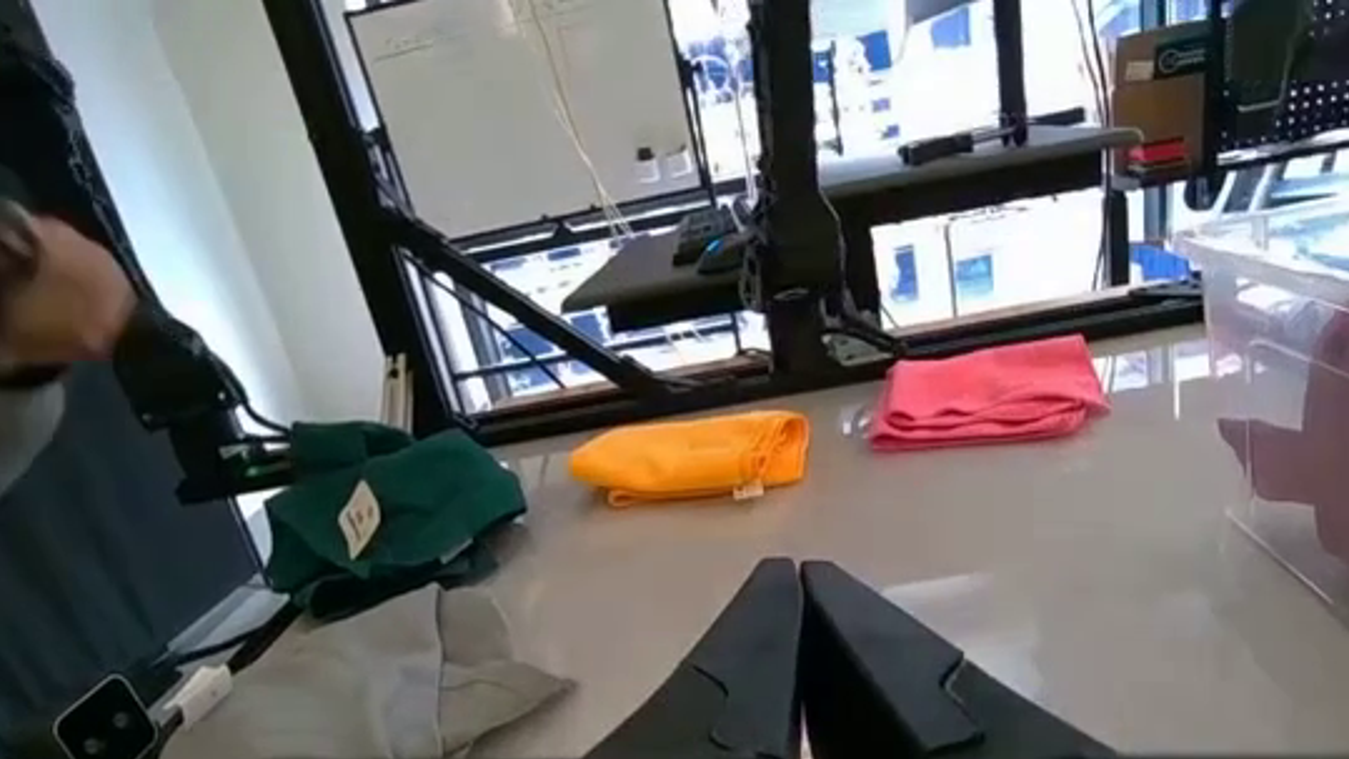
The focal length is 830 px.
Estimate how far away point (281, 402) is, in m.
3.060
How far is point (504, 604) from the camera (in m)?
0.498
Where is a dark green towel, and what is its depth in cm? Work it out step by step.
Pixel: (444, 487)
Edges: (271, 521), (506, 521)
Size in pixels = 506 - 271 = 235 px
Actual size: about 15.2 cm
Distance = focal length * actual size / size in pixels = 830 * 15.2 / 235 = 53.7 cm
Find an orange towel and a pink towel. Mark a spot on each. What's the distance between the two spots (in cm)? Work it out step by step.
Orange towel: pixel (727, 454), depth: about 57.2 cm
Pink towel: pixel (1017, 392), depth: about 62.0 cm
Difference in the image plane: about 22.2 cm
Depth difference = 62.0 - 57.2 = 4.8 cm
Total distance = sqrt(difference in the image plane^2 + depth difference^2) = sqrt(22.2^2 + 4.8^2) = 22.7 cm
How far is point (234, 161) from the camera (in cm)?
283.9
